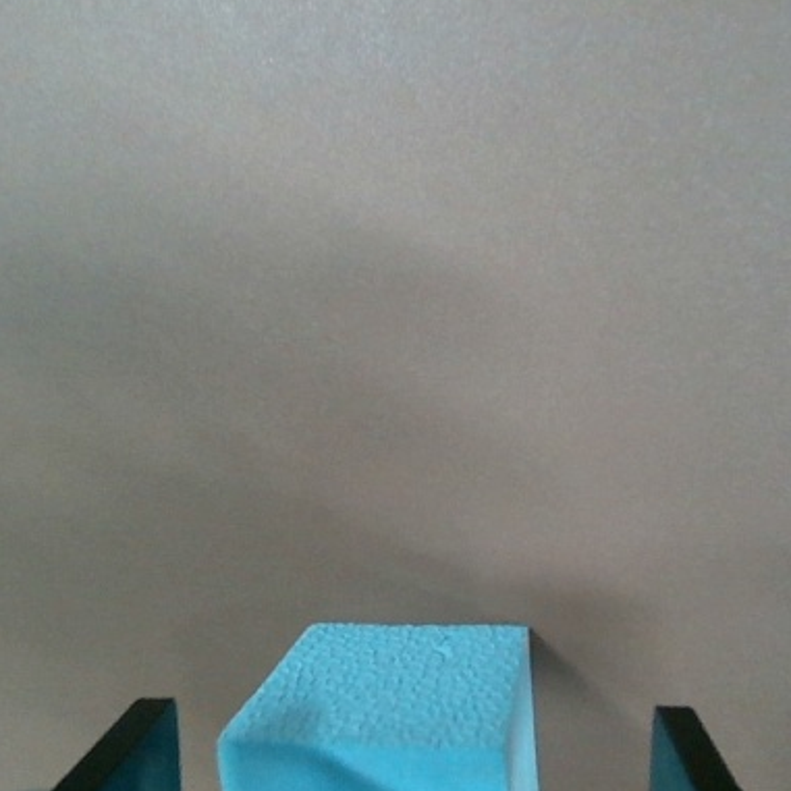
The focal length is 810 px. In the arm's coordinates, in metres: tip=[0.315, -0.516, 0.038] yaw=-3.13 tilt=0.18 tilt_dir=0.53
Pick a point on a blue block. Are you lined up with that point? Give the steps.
Blue block: pixel (380, 785)
Going straight down, the gripper lands at: (416, 745)
Error right in the picture: about -0.004 m
Error up in the picture: about -0.001 m
Picture right, in the arm's axes = (cos(yaw), sin(yaw)) = (cos(-3.13), sin(-3.13)) = (-1.000, -0.012)
Picture up, in the arm's axes = (-sin(yaw), cos(yaw)) = (0.012, -1.000)
Move = error right * picture right + error up * picture up = -0.004 * (-1.000, -0.012) + (-0.001) * (0.012, -1.000) = (0.004, 0.001) m
Goal = tip + move = (0.315, -0.516) + (0.004, 0.001) = (0.319, -0.515) m
Distance to move = sqrt(0.004^2 + 0.001^2) = 0.004 m
Lined up (within 0.02 m)? 0.004 < 0.02, so yes
